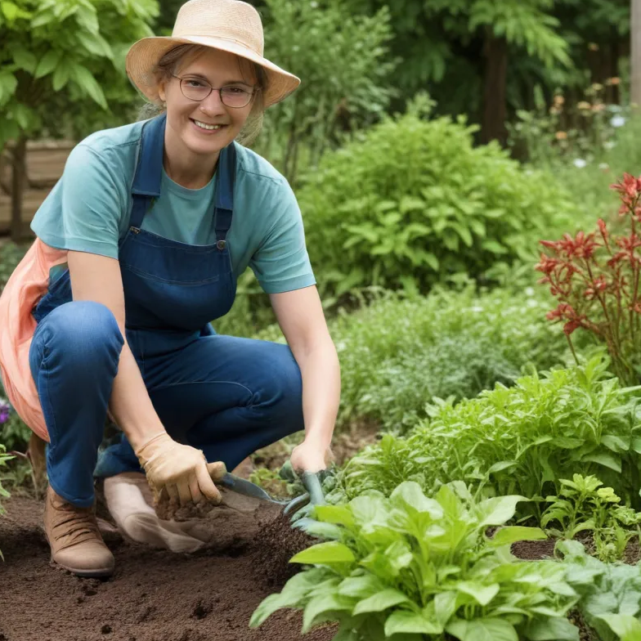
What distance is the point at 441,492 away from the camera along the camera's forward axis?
1.82 m

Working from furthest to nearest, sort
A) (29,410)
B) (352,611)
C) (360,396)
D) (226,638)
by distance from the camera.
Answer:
(360,396) > (29,410) > (226,638) > (352,611)

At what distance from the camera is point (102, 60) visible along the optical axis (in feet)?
17.2

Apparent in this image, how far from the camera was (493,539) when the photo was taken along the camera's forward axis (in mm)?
1811

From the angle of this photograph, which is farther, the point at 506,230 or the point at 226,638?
the point at 506,230

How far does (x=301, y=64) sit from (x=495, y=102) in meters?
3.30

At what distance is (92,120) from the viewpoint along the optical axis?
18.8 ft

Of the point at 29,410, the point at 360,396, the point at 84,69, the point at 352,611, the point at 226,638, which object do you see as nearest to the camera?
the point at 352,611

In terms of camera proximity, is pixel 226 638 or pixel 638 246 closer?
pixel 226 638

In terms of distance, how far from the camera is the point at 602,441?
253 cm

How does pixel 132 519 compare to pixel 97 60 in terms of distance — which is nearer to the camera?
pixel 132 519

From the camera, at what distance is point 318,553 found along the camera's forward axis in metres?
1.72

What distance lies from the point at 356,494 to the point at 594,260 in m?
1.26

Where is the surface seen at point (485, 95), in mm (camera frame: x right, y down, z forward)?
(1427, -1951, 9243)

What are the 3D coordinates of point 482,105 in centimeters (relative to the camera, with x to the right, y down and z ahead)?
(142, -188, 937)

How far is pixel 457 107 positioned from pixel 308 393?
22.8 feet

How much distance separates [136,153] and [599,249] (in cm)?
242

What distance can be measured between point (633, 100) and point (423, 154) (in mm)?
2898

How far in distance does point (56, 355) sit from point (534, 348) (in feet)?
6.48

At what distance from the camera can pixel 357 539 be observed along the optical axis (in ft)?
5.79

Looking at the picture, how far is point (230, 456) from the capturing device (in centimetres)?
314

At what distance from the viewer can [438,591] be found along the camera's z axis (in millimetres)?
1678

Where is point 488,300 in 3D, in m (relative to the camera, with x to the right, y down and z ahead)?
(0.71, -0.08, 4.50)
